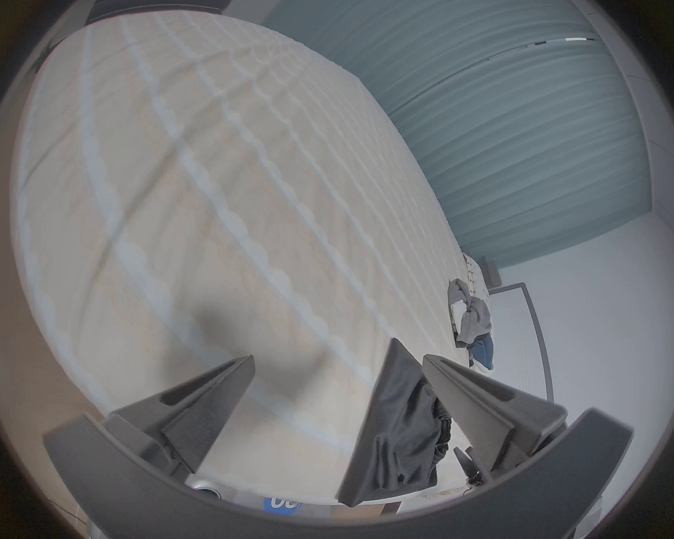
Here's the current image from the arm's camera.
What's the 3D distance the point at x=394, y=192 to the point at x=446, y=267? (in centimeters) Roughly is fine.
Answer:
Roughly 40 centimeters
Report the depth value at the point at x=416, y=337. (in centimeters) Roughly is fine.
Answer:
Roughly 30 centimeters
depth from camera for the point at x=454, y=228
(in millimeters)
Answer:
Roughly 1462 millimeters
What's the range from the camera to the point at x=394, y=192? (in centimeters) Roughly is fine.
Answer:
Roughly 42 centimeters
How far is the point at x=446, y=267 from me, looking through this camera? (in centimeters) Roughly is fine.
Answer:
Roughly 64 centimeters
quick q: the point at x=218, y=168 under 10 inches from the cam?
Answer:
Yes
